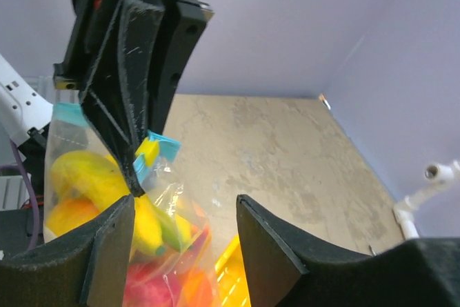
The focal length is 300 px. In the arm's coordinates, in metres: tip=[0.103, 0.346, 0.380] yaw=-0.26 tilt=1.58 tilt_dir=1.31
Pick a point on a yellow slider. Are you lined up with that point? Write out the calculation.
Yellow slider: pixel (147, 152)
Where the gripper would land if lowered vertically: (156, 270)
Gap right in the image ≈ -0.020 m
Gap up in the image ≈ 0.041 m
Image right, in the arm's axes = (cos(yaw), sin(yaw)) = (cos(-0.26), sin(-0.26)) = (0.966, -0.257)
Image up, in the arm's axes = (-sin(yaw), cos(yaw)) = (0.257, 0.966)
Move = gap right * image right + gap up * image up = -0.020 * (0.966, -0.257) + 0.041 * (0.257, 0.966) = (-0.009, 0.045) m
Goal = tip + move = (0.103, 0.346) + (-0.009, 0.045) = (0.094, 0.391) m
Length of the move = sqrt((-0.009)^2 + 0.045^2) = 0.046 m
Lined up (within 0.02 m)? 0.046 >= 0.02, so no
